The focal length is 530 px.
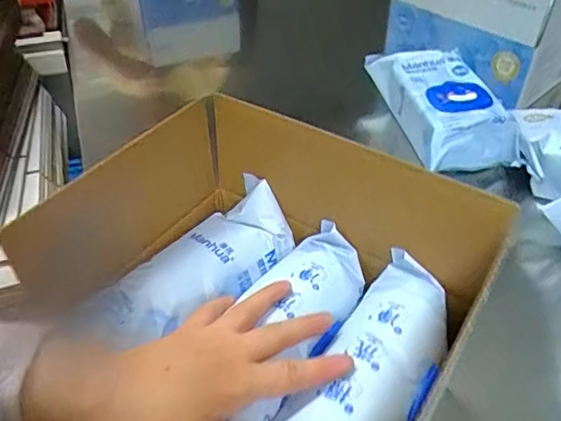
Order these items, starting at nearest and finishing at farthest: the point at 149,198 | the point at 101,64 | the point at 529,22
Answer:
the point at 149,198 < the point at 529,22 < the point at 101,64

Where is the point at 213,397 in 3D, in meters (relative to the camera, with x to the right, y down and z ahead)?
(-0.037, 0.104, 0.293)

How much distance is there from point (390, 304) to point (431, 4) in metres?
0.534

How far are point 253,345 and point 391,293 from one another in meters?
0.118

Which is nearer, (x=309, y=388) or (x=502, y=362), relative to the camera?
(x=309, y=388)

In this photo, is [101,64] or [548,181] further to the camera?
[101,64]

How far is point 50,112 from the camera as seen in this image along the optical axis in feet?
2.860

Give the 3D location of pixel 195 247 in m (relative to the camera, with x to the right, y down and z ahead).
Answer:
(-0.068, 0.029, 0.424)

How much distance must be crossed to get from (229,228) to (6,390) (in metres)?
0.229

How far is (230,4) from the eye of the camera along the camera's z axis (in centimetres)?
127.7

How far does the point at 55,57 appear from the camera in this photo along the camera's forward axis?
37.79 inches

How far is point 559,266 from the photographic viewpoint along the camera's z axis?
1.935 ft

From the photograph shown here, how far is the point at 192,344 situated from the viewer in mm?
328

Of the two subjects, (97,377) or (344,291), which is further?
(344,291)

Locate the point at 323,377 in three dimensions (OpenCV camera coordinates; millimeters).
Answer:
(26, 103, 328)

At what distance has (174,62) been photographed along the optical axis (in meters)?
1.353

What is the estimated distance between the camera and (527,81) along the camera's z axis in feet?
2.365

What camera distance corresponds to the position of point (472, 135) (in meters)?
0.633

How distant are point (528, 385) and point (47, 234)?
1.648 ft

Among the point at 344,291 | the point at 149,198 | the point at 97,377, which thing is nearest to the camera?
the point at 97,377

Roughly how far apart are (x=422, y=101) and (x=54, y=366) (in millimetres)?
554

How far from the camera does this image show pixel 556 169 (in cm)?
60.4

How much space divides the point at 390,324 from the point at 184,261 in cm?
16.2
